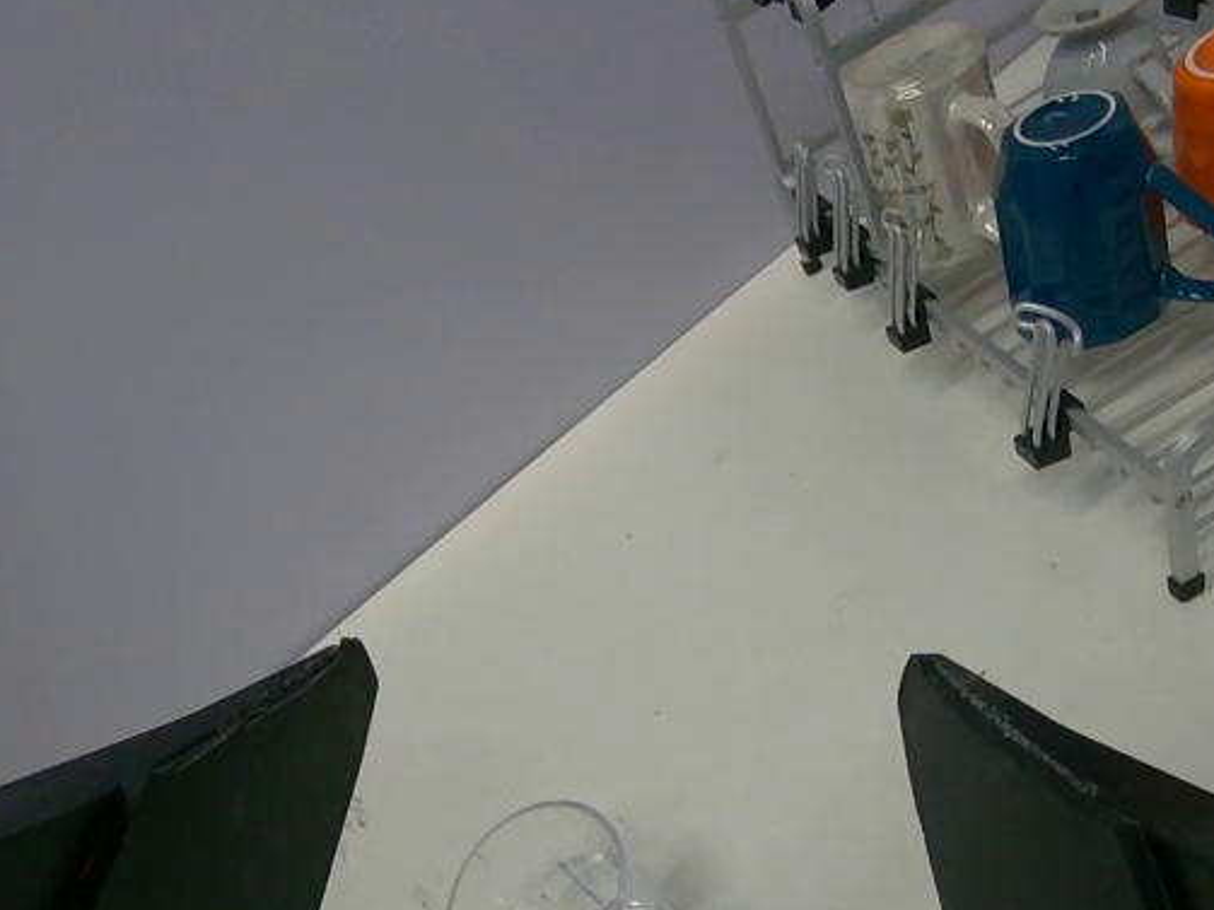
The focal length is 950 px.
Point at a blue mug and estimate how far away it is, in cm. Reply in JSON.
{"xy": [1084, 187], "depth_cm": 44.5}
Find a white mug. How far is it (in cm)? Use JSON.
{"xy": [927, 114], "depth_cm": 53.4}
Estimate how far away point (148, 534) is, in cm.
60.7
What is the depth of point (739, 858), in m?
0.455
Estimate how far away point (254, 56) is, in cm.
52.4
